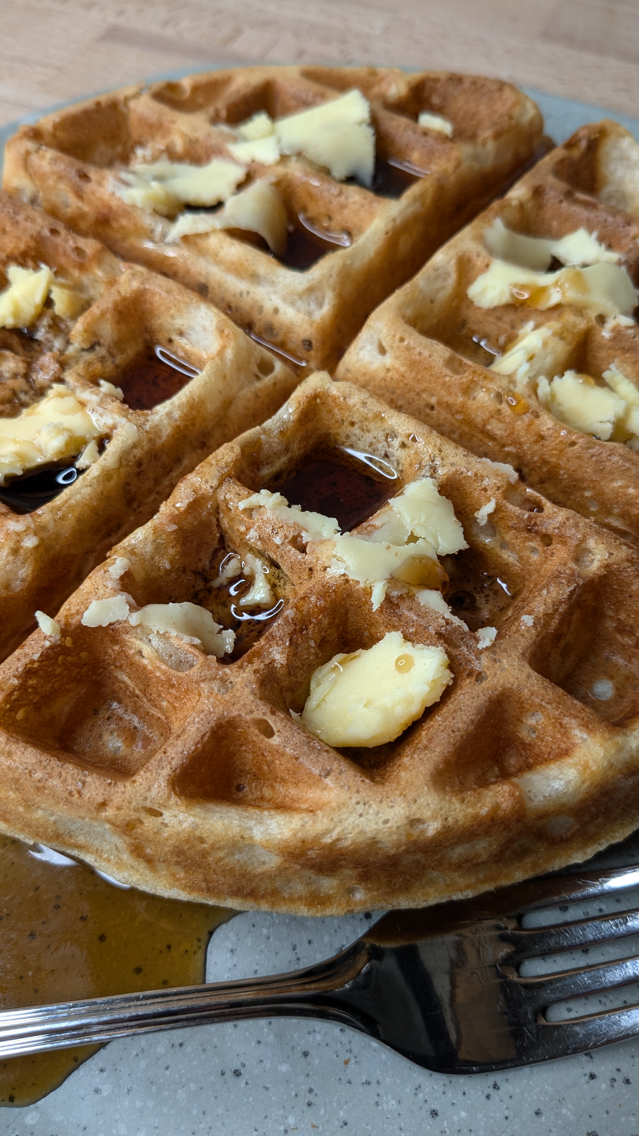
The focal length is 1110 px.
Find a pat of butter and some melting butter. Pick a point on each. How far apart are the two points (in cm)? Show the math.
Pat of butter: at (556, 288), depth ≈ 25.6 cm
Melting butter: at (374, 692), depth ≈ 20.6 cm
Gap in the image plane ≈ 9.8 cm
Depth gap = 25.6 − 20.6 = 5.0 cm
Distance = √(gap in the image plane² + depth gap²) = √(9.8² + 5.0²) = 11.0 cm
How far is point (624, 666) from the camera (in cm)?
22.6
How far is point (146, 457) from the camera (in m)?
0.24
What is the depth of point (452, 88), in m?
0.31
